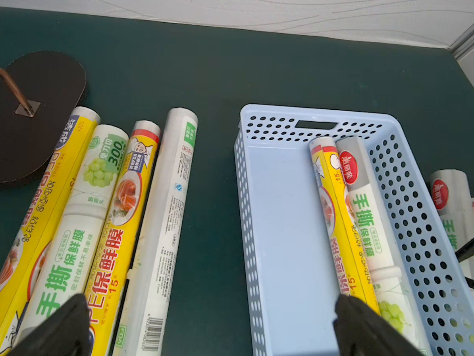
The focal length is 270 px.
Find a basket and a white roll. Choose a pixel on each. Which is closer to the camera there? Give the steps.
Basket: pixel (293, 291), depth: about 35.4 cm
White roll: pixel (137, 352), depth: about 26.1 cm
Depths: 26.1 < 35.4
Answer: white roll
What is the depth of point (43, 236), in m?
0.300
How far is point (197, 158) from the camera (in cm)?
42.1
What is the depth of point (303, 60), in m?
0.572
